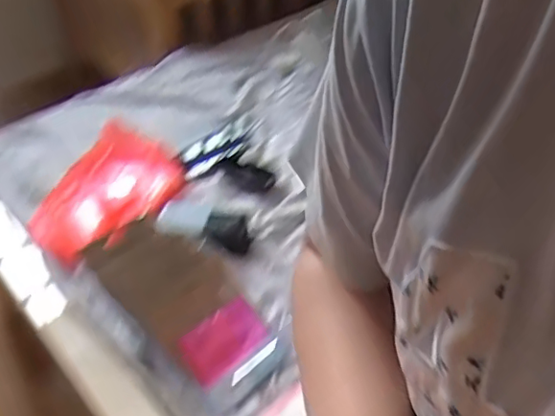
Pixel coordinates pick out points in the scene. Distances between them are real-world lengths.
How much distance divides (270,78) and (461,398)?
3.467 feet

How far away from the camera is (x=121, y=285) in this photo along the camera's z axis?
701mm

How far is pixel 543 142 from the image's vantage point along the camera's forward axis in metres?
0.23

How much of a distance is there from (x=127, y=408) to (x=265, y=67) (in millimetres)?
800

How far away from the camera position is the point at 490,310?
25.6 centimetres

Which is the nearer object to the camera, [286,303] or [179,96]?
[286,303]

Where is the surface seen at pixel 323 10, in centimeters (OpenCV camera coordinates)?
(9.7, -41.8, 125.7)

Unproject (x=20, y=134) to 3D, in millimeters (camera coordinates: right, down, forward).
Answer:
(-494, -141, 1148)

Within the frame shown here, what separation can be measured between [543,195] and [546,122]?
0.091 ft

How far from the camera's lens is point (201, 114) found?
1.12 m

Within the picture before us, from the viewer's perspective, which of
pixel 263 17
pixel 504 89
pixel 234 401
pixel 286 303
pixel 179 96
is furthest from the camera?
pixel 263 17

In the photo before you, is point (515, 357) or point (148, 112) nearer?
point (515, 357)

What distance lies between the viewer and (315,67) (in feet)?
4.05

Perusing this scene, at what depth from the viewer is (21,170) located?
1028mm

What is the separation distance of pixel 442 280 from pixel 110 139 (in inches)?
30.67

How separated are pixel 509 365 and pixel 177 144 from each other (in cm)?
84.9

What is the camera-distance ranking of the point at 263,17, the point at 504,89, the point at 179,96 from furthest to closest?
1. the point at 263,17
2. the point at 179,96
3. the point at 504,89

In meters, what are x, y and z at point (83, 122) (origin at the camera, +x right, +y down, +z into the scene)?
(-0.392, -0.174, 1.209)

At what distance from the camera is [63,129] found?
46.47 inches

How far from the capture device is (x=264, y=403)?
67.5cm

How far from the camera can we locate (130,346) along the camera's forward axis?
72.8 cm

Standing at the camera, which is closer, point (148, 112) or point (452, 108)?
point (452, 108)

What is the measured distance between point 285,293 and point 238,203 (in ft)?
0.63
